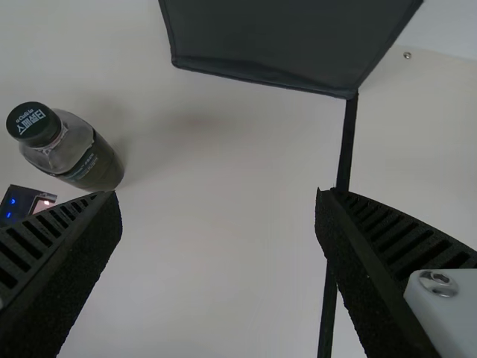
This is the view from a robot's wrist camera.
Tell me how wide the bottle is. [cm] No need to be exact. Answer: roughly 6 cm
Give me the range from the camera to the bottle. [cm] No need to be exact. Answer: roughly 27 cm
